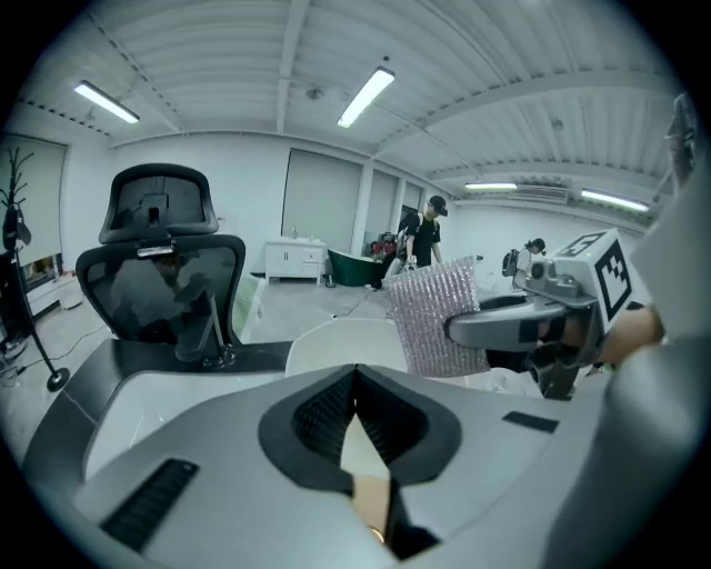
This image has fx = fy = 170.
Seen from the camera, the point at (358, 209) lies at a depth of 3.51 metres.
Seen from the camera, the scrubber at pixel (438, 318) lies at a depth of 0.14 metres.
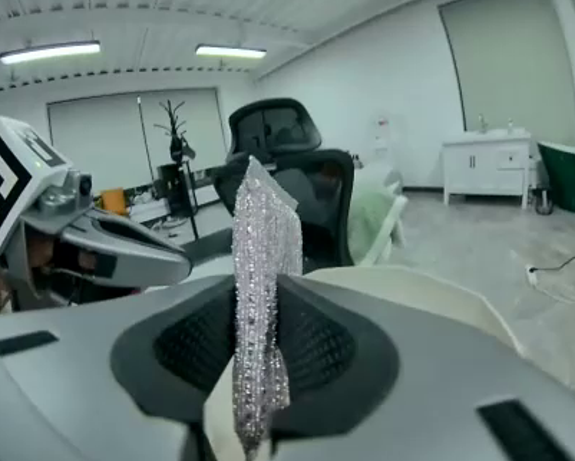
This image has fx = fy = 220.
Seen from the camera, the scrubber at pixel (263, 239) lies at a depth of 0.10 metres.
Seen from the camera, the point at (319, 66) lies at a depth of 3.10 metres.
